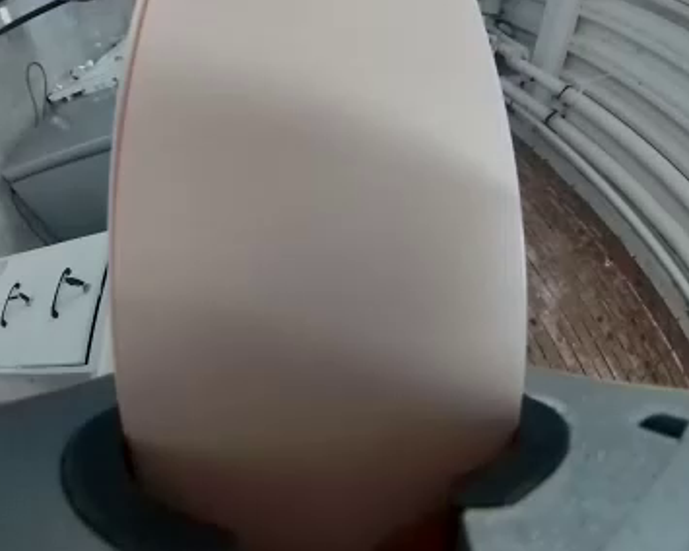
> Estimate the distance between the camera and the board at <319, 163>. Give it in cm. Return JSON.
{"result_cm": 5.2}
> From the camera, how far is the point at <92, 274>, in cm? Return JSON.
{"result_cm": 46.7}
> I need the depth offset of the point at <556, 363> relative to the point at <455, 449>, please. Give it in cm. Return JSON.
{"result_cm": 90.7}
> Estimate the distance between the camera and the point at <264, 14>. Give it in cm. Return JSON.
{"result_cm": 4.5}
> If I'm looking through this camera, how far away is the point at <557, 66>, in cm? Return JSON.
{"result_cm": 130.3}
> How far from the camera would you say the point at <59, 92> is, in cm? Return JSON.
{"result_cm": 77.6}
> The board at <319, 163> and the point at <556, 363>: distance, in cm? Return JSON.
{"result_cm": 125.3}
